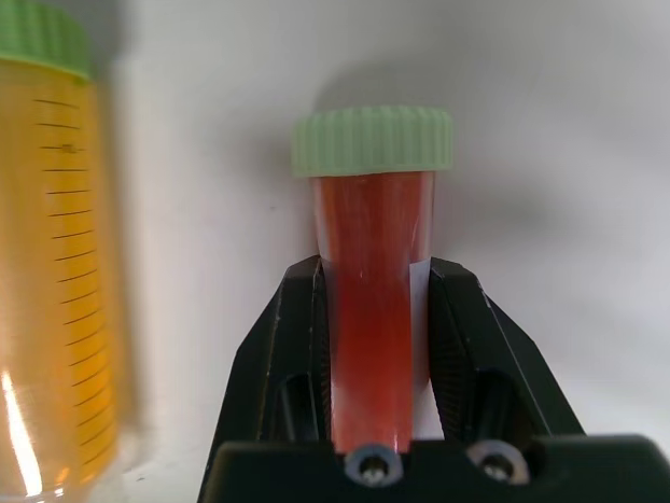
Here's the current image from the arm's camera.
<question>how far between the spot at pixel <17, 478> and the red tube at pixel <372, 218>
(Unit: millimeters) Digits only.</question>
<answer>96</answer>
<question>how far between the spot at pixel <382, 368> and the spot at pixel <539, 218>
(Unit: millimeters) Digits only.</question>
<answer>57</answer>
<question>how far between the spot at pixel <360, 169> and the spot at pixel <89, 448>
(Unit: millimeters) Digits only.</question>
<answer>90</answer>
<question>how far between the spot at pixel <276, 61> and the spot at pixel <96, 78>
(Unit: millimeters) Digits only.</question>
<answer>42</answer>
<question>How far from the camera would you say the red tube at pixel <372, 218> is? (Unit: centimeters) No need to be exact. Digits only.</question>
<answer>8</answer>
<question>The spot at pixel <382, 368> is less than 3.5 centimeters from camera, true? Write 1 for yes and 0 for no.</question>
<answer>0</answer>
